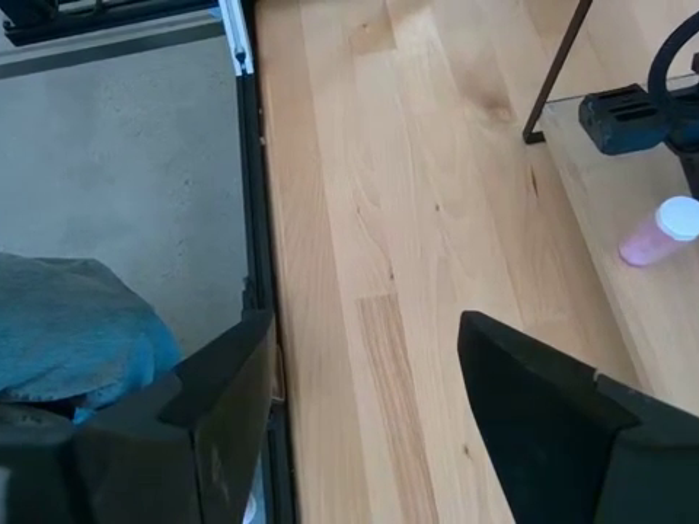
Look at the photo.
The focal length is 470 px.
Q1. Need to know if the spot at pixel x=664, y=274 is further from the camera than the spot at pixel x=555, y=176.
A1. no

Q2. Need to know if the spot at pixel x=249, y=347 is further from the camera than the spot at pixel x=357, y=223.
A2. no

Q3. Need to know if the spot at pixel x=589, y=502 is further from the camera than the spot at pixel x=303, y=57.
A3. no

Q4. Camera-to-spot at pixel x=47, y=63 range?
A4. 1631 mm

